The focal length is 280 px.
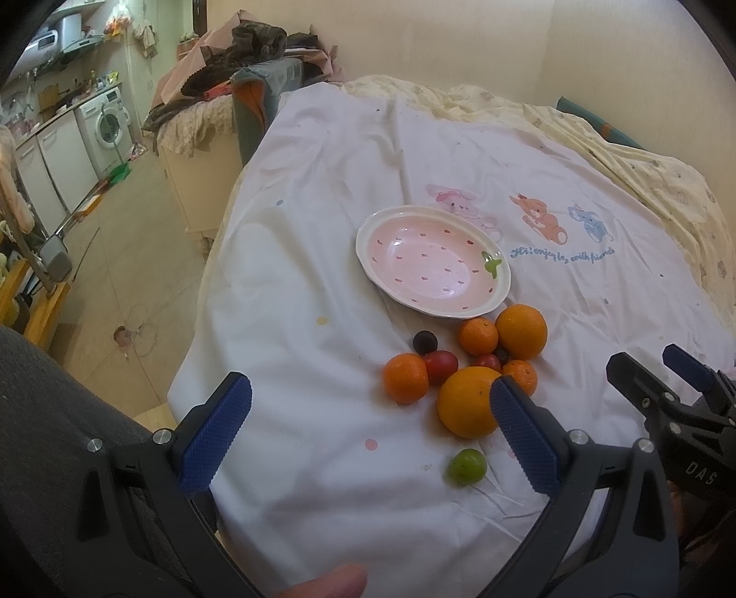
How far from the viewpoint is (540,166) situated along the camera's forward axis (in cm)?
60.7

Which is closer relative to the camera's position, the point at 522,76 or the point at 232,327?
the point at 232,327

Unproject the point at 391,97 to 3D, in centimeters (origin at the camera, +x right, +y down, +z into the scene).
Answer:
(6.8, -62.2, 73.3)

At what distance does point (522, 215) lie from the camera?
44.0cm

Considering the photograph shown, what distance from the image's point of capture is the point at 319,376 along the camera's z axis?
229 millimetres

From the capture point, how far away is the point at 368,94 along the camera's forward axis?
735mm

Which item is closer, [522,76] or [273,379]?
[273,379]

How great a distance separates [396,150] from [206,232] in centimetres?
77.9

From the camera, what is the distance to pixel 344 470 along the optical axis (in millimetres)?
178

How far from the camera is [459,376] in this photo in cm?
22.2

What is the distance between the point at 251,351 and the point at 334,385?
78 mm

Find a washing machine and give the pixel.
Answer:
(108, 120)

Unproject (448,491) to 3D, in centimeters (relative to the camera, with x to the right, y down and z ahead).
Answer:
(6.1, 15.1, 17.4)

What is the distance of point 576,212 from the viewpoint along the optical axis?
480 mm

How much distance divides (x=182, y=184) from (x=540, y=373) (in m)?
1.032

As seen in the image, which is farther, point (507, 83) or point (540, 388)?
point (507, 83)

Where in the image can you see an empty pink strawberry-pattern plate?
(433,306)

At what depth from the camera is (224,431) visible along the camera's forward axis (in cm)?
8.0

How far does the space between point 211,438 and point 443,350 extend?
0.225 meters
